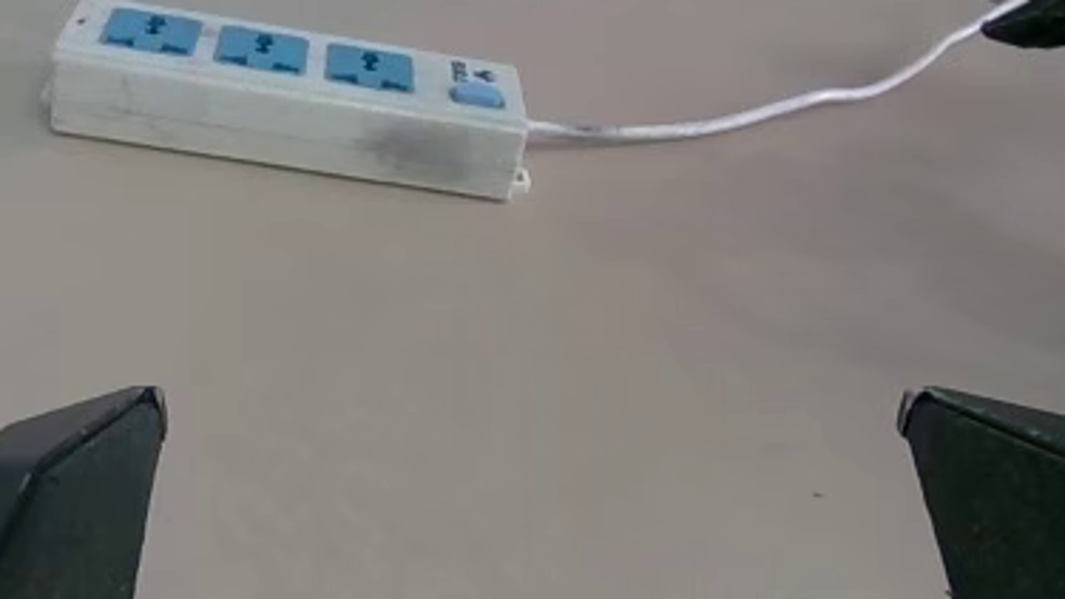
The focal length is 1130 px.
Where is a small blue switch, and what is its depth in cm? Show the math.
Location: (143, 29)
Edge pixels: (107, 25), (197, 39)
Size in pixels = √((197 − 107)² + (39 − 25)²) = 91 px
Actual size ≈ 3.2 cm
Distance from the camera = focal length × actual size ÷ size in pixels = 1130 × 3.2 ÷ 91 = 39.7 cm
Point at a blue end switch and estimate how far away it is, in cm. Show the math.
Location: (370, 69)
Edge pixels: (328, 61), (413, 74)
Size in pixels = √((413 − 328)² + (74 − 61)²) = 86 px
Actual size ≈ 3.1 cm
Distance from the camera = focal length × actual size ÷ size in pixels = 1130 × 3.1 ÷ 86 = 40.7 cm
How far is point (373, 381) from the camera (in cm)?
31.9
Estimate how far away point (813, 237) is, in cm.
43.1
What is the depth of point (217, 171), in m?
0.38
